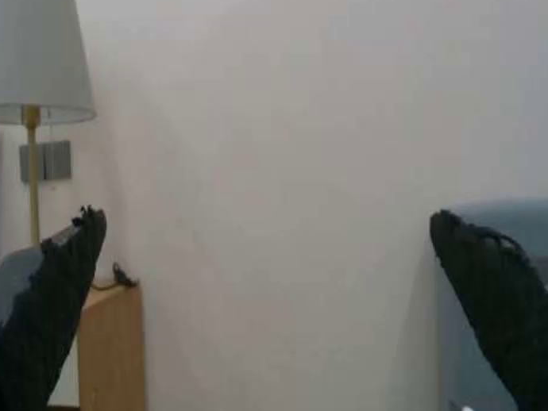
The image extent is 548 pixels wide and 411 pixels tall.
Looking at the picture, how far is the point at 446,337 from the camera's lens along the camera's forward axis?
3.221 feet

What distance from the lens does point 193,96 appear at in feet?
3.677

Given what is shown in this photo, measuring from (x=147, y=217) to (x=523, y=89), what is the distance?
3.416 ft

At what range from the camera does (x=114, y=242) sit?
3.744 ft

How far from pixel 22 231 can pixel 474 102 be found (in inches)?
53.48

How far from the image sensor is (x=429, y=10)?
1066 mm

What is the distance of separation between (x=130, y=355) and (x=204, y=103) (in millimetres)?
582

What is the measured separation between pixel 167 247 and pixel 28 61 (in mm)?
512

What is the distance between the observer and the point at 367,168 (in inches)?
42.73

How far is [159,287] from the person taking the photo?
3.724ft

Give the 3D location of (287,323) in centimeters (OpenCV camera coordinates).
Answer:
(3.4, 25.3, 110.6)

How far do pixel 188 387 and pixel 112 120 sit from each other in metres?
0.653

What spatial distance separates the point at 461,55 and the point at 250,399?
902 millimetres

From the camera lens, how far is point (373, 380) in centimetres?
108.9

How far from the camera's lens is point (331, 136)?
3.584 feet

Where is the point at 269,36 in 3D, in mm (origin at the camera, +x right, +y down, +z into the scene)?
(-16, -354, 1100)

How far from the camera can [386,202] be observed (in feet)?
3.552

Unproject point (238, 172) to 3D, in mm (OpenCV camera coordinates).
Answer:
(-105, -71, 1114)
